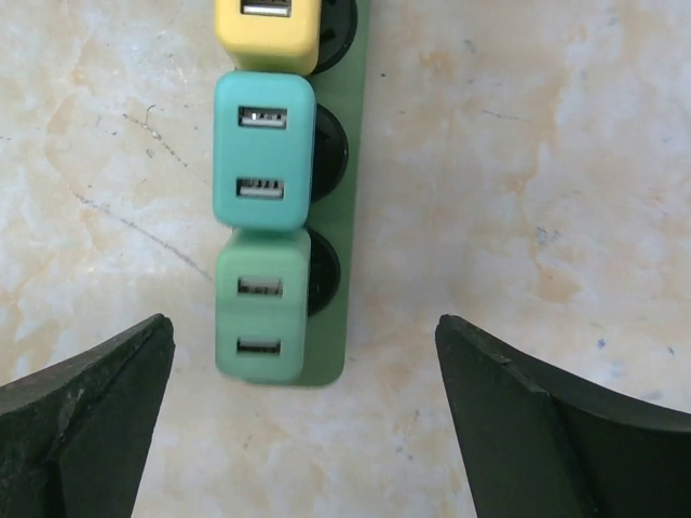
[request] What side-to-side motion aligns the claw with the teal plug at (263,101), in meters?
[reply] left 0.010
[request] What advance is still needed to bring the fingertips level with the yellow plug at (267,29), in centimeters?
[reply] 3.6
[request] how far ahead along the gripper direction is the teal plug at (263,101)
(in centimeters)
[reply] 2.6
